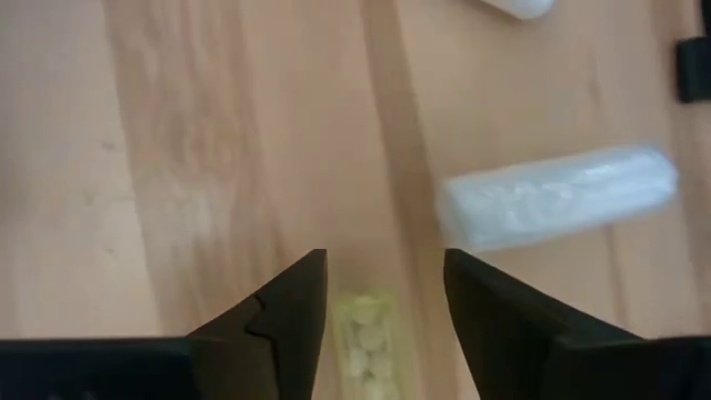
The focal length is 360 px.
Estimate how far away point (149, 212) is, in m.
0.124
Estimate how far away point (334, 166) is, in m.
0.132
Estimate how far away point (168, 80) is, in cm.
12.6
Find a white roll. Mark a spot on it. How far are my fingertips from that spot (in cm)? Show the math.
Where the fingertips would meet: at (391, 266), depth ≈ 11.0 cm
White roll: at (556, 200), depth ≈ 12.4 cm
Ahead = object depth − fingertip depth = 12.4 − 11.0 = 1.4 cm
Right of the fingertips ≈ 5.8 cm
Down from the fingertips ≈ -2.0 cm
Total distance = √(ahead² + right² + down²) = √(1.4² + 5.8² + (-2.0)²) = 6.3 cm
